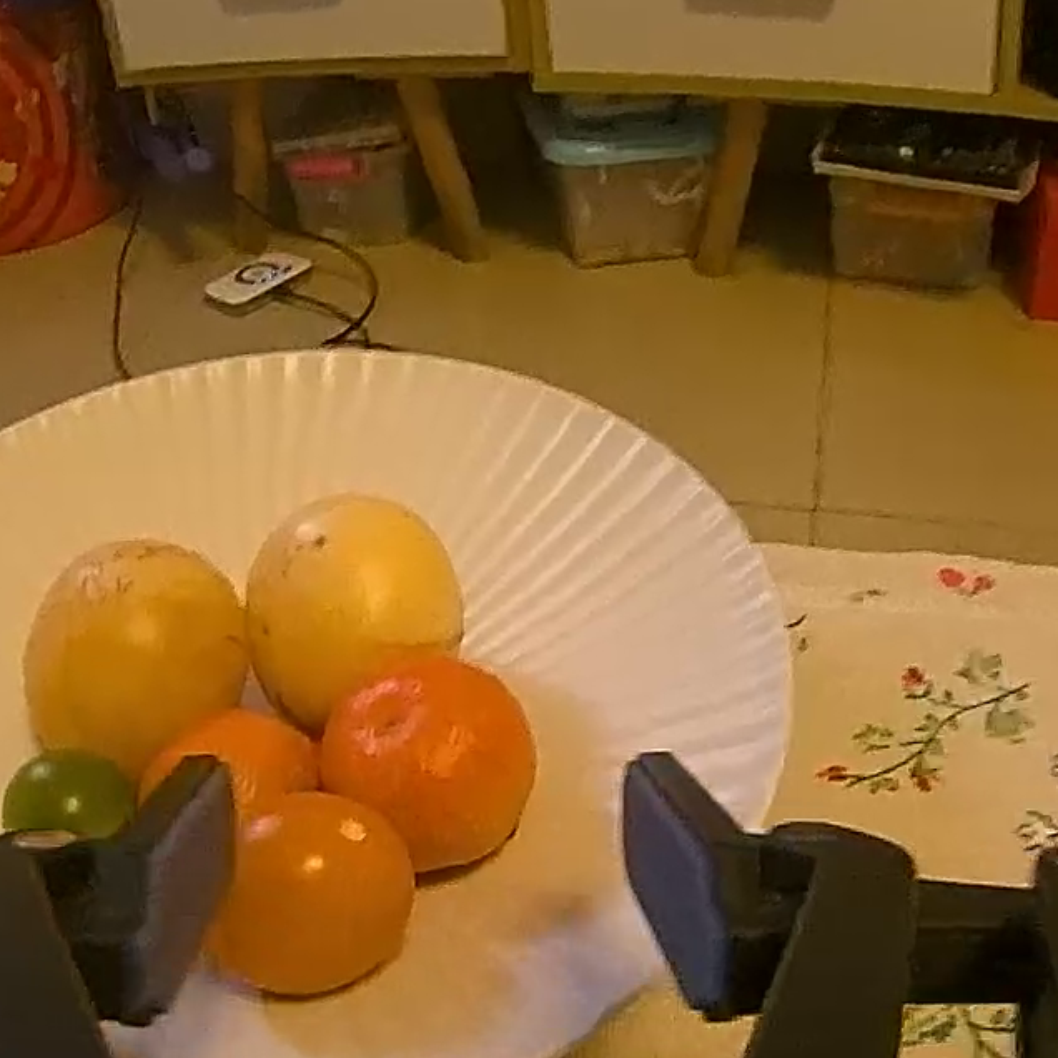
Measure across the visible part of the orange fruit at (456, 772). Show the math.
Physical size ≈ 3.6 cm
Opposite edges: (361, 686), (515, 826)
Size in the image = √((515 − 361)² + (826 − 686)²) = 208 px
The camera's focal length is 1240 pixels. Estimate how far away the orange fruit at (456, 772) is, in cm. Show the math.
Depth = focal length × physical size / size in the image = 1240 × 3.6 / 208 = 21.5 cm
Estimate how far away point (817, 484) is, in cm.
82.3
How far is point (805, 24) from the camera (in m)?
0.874
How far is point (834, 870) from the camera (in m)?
0.091
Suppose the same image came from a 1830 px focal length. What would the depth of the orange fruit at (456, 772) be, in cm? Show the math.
Depth = focal length × physical size / size in the image = 1830 × 3.6 / 208 = 31.7 cm
